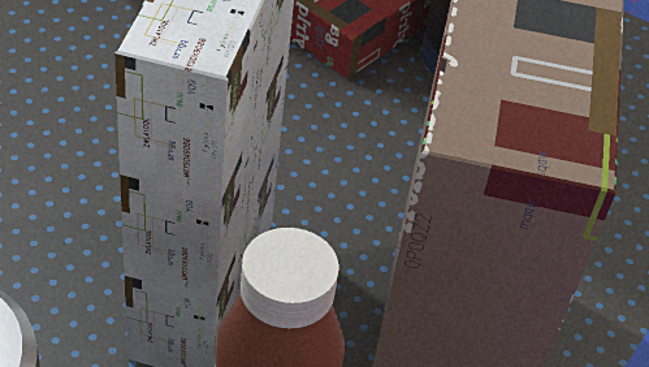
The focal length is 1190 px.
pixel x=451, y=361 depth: 44.8 centimetres.
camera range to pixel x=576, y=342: 53.3 centimetres.
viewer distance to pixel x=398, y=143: 60.7 centimetres.
